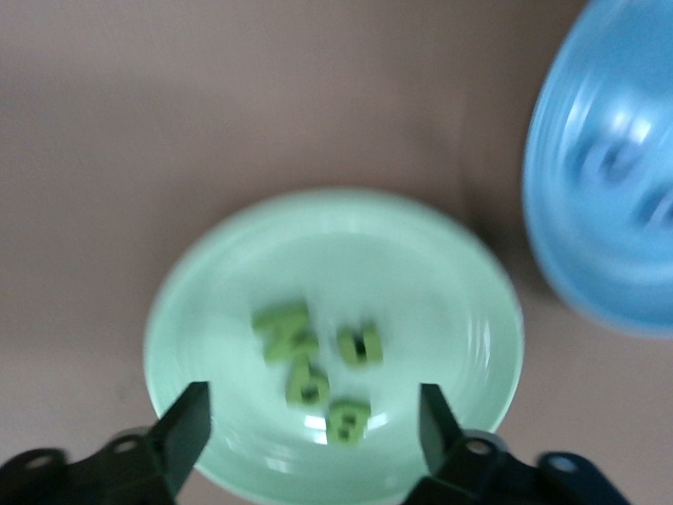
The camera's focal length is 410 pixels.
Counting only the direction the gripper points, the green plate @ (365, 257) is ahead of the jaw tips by 5 centimetres.
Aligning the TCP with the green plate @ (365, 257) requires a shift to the right.
